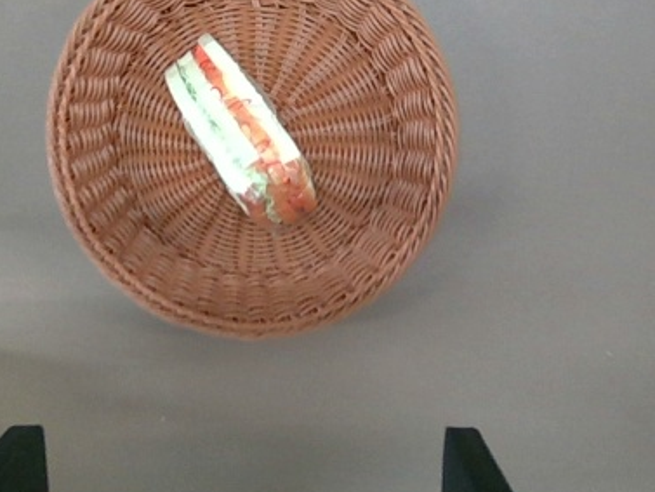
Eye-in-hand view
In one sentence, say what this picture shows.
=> A wrapped sandwich lies in a round reddish-brown woven basket on a plain grey surface, seen from above.
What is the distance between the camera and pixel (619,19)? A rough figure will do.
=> 0.51 metres
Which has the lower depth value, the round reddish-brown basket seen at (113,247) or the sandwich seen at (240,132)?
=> the sandwich
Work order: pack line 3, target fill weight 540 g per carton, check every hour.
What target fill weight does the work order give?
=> The target fill weight is 540 g per carton.
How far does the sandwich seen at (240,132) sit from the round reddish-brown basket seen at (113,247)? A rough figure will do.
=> 0.15 metres
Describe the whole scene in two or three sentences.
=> The view looks down on a plain grey surface with a round, reddish-brown woven basket near the top. Inside the basket is a sandwich in clear wrapping, with white bread and red, orange and green filling. Two dark gripper fingers poke in at the bottom edge, and the rest of the surface is empty.
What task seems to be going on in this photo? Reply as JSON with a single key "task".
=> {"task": "picking up a wrapped sandwich from a basket or placing it there"}
